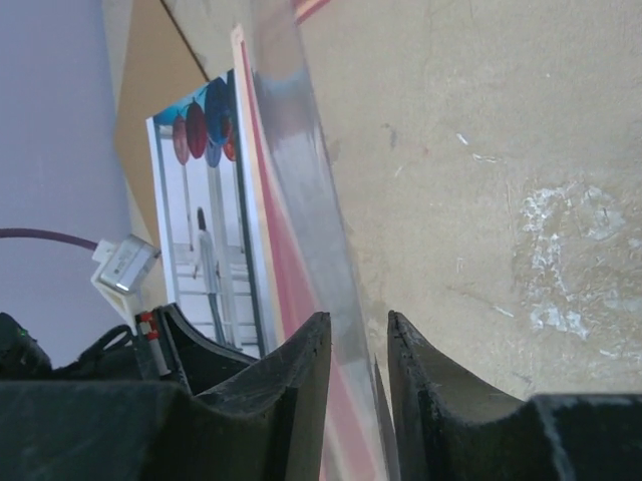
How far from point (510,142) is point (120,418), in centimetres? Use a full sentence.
A straight line from point (120,418) to point (510,142) would be 22.6 centimetres long.
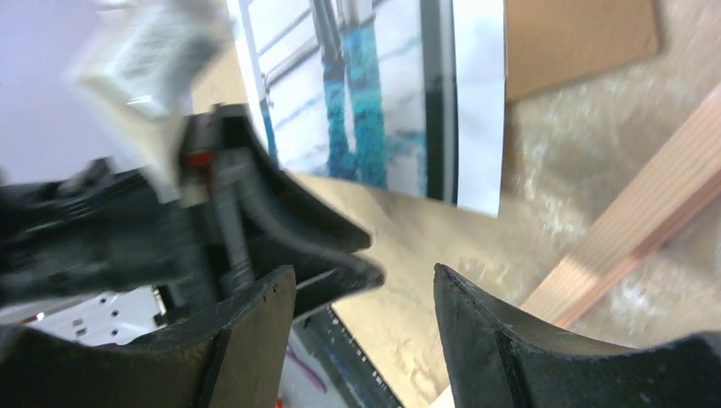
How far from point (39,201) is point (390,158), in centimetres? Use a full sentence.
A straight line from point (390,158) to point (39,201) would be 17.8 centimetres long.
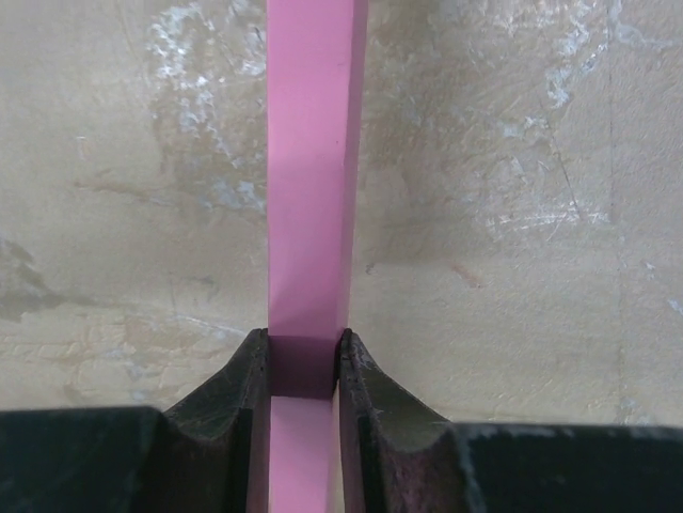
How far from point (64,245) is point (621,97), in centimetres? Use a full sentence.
A straight line from point (621,97) to point (64,245) would be 22.1 centimetres long.
